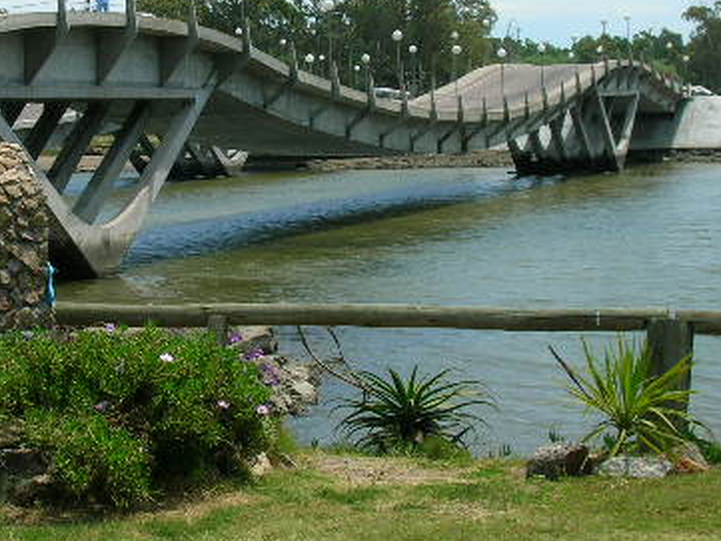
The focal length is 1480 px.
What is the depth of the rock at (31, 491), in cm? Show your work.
Edges: (11, 493), (52, 481)
True size ≈ 27.2 cm
Size in the image = √((52 - 11)² + (493 - 481)²) = 43 px
Distance from the camera = focal length · true size / size in the image = 1480 · 27.2 / 43 = 936.2 cm
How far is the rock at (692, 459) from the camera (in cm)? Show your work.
Edges: (669, 458), (705, 458)
True size ≈ 24.9 cm
Size in the image = 705 - 669 = 36 px
Distance from the camera = focal length · true size / size in the image = 1480 · 24.9 / 36 = 1023.7 cm
